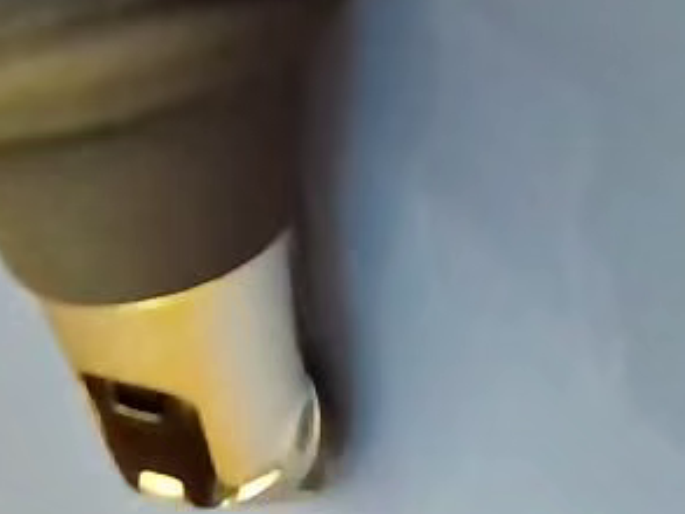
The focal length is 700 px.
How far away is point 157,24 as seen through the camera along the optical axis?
0.062m

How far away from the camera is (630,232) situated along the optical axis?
102 mm

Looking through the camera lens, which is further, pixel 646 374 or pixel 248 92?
pixel 646 374

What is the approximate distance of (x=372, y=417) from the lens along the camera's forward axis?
0.477ft

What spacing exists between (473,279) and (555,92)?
0.036 meters

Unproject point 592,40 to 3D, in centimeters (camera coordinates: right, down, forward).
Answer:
(3.3, -2.8, 8.8)

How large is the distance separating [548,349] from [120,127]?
0.081m

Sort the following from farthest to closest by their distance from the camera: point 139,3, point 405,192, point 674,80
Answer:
1. point 405,192
2. point 674,80
3. point 139,3

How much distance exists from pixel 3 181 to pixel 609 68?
74 millimetres

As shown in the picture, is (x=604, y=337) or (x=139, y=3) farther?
(x=604, y=337)

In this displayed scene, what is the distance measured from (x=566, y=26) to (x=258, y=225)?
0.047 m

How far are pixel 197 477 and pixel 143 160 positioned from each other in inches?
2.12

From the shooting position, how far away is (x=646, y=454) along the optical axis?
4.91 inches

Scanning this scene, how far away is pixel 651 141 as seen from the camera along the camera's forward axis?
93mm

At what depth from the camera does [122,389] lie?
93 mm

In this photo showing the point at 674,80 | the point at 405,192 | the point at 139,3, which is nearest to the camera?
the point at 139,3

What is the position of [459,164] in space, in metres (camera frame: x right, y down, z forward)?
(0.018, -0.014, 0.106)

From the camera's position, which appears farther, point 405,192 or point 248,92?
point 405,192

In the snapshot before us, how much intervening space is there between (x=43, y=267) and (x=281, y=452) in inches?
1.81

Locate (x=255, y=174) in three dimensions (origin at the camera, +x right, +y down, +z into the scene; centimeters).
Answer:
(-1.0, -0.9, 7.8)

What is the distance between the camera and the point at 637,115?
0.302 feet

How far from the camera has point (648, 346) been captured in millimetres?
112

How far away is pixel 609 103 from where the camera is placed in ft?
0.304
